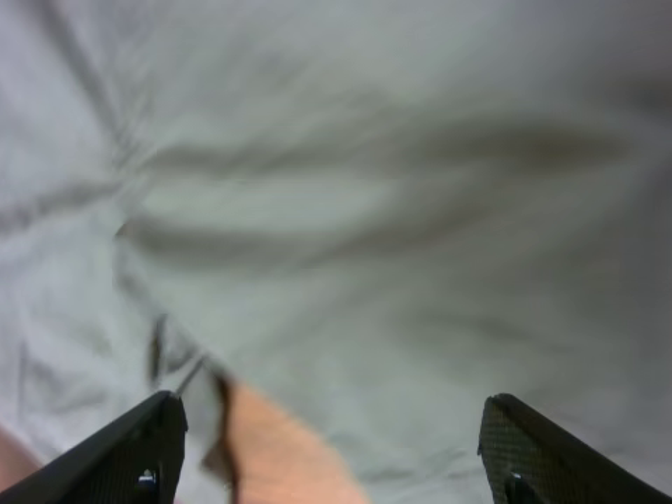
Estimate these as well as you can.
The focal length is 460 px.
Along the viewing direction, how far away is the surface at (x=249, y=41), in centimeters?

About 20.6 centimeters.

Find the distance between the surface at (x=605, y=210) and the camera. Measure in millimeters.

The surface at (x=605, y=210) sits about 175 millimeters away.

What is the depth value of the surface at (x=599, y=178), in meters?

Depth: 0.172 meters.

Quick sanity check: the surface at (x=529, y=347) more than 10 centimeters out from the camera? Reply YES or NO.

YES

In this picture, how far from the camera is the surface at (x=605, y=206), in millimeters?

It's roughly 175 millimeters from the lens.

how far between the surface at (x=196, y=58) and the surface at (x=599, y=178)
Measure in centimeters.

That's roughly 18.7 centimeters.

